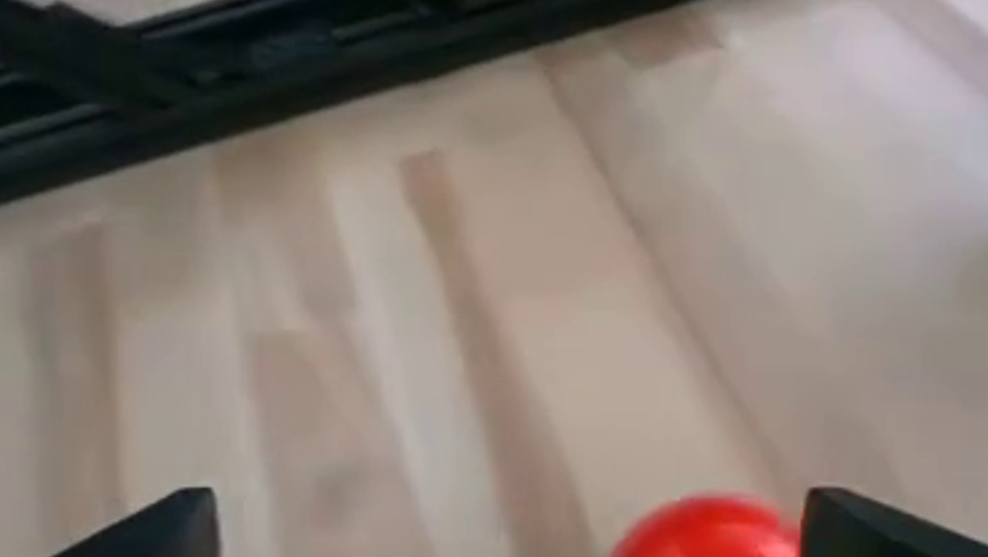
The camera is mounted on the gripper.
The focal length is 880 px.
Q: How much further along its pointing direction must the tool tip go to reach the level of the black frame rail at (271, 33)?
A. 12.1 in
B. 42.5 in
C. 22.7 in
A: A
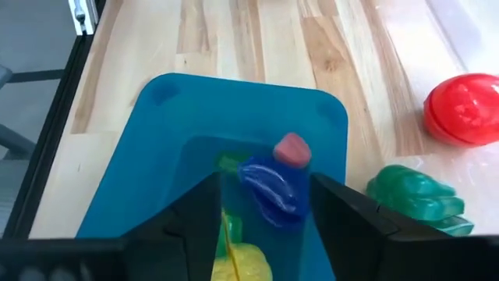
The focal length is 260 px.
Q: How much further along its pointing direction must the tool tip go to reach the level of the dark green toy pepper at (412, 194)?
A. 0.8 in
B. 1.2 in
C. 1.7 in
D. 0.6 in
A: B
